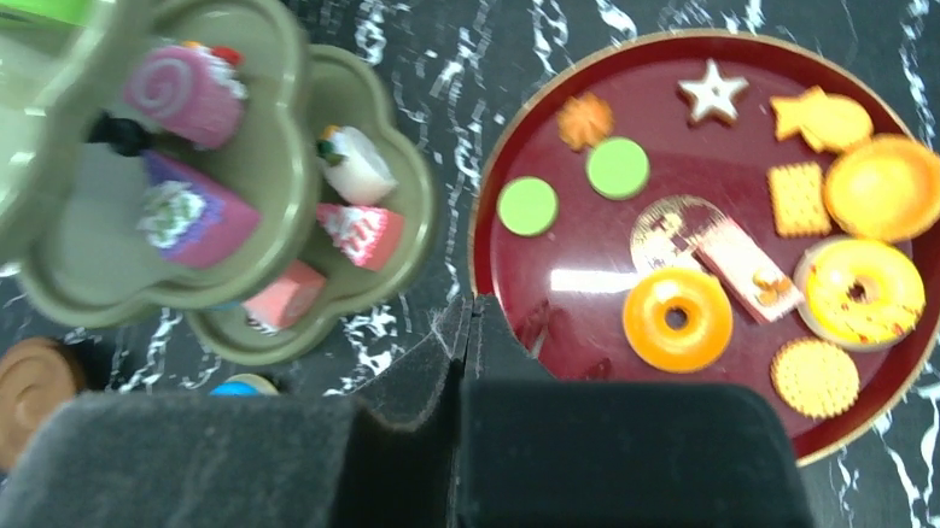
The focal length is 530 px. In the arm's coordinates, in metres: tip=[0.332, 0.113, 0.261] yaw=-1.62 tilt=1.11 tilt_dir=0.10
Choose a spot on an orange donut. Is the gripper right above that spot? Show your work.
Orange donut: at (678, 347)
Spot straight below the gripper: (581, 335)
Offset right in the picture ~ 0.065 m
Offset up in the picture ~ -0.010 m
Picture right, in the arm's axes = (cos(yaw), sin(yaw)) = (cos(-1.62), sin(-1.62)) = (-0.049, -0.999)
Picture up, in the arm's axes = (-sin(yaw), cos(yaw)) = (0.999, -0.049)
Move = offset right * picture right + offset up * picture up = 0.065 * (-0.049, -0.999) + (-0.010) * (0.999, -0.049) = (-0.013, -0.064) m
Goal = tip + move = (0.332, 0.113) + (-0.013, -0.064) = (0.319, 0.049) m
Length of the move = sqrt((-0.013)**2 + (-0.064)**2) = 0.065 m
Lined up (within 0.02 m)? 0.065 >= 0.02, so no
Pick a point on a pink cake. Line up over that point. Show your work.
Pink cake: at (199, 221)
Spot straight below the gripper: (581, 335)
Offset right in the picture ~ -0.185 m
Offset up in the picture ~ 0.060 m
Picture right, in the arm's axes = (cos(yaw), sin(yaw)) = (cos(-1.62), sin(-1.62)) = (-0.049, -0.999)
Picture up, in the arm's axes = (-sin(yaw), cos(yaw)) = (0.999, -0.049)
Move = offset right * picture right + offset up * picture up = -0.185 * (-0.049, -0.999) + 0.060 * (0.999, -0.049) = (0.069, 0.182) m
Goal = tip + move = (0.332, 0.113) + (0.069, 0.182) = (0.401, 0.295) m
Length of the move = sqrt(0.069**2 + 0.182**2) = 0.195 m
Lined up to begin with (within 0.02 m)? 0.195 >= 0.02, so no
